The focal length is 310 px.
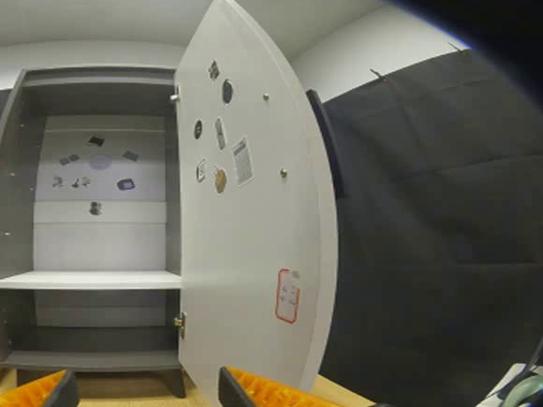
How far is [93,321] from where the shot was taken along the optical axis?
0.229 metres

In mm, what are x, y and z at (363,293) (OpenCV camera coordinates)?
(127, 118, 361)

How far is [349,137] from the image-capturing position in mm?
409

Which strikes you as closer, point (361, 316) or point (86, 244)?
point (86, 244)

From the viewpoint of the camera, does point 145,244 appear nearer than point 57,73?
No

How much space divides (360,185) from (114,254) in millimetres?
312

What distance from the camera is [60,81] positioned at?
0.170 meters

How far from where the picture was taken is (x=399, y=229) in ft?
1.140

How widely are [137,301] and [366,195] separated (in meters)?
0.312

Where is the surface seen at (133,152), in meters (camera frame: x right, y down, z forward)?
(-0.124, -0.058, 0.256)

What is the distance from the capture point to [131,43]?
62.0cm

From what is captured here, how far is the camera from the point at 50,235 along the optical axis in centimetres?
19.8

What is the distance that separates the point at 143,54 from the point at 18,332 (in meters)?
0.738

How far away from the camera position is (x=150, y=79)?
205 millimetres

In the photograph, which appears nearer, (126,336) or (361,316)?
(126,336)

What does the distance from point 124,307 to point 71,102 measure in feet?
0.757

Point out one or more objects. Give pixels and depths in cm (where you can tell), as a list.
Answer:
- cabinet (91, 280): 16.1 cm
- open door (255, 270)

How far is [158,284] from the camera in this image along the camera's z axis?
0.165 meters
